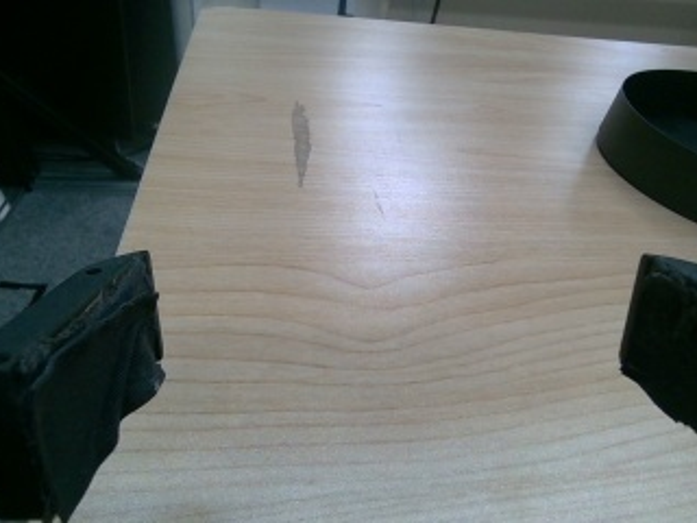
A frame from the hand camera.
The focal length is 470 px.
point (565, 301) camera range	7.2 in.
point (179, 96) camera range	10.8 in.
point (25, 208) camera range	48.2 in.
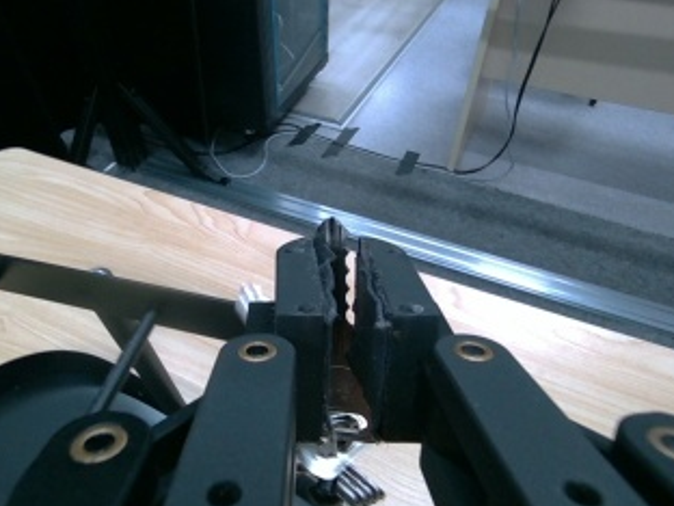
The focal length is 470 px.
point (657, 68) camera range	47.2 in.
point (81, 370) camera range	12.3 in.
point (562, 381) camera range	13.5 in.
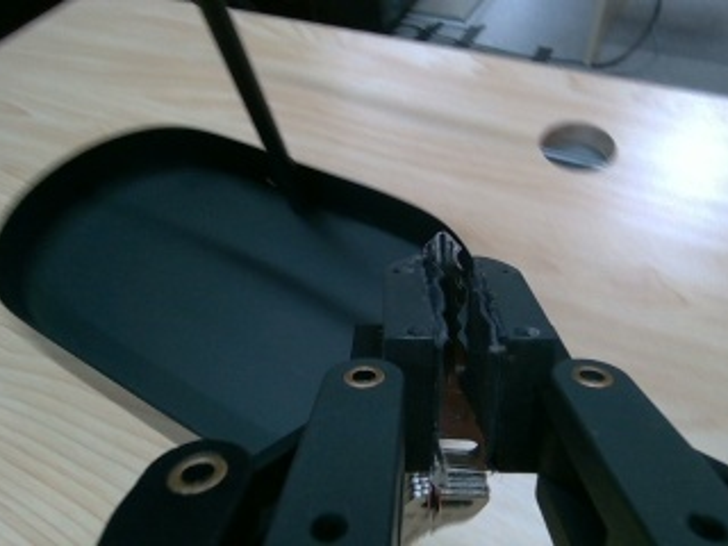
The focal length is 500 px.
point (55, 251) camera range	13.2 in.
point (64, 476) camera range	9.6 in.
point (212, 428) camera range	9.6 in.
